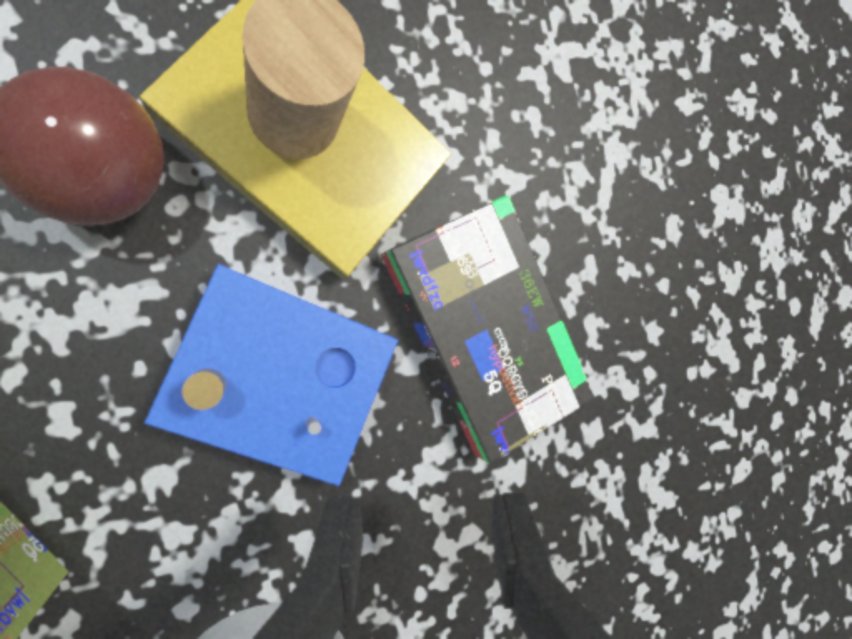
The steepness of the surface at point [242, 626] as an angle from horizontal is 90 degrees.
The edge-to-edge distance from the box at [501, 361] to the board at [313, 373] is 0.4 in.
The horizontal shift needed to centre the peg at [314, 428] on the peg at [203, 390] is 1.4 in.
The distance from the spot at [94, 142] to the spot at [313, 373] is 3.5 in.
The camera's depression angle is 72 degrees.
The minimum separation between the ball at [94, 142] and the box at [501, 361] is 2.9 in.
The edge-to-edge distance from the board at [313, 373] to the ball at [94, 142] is 1.0 in.
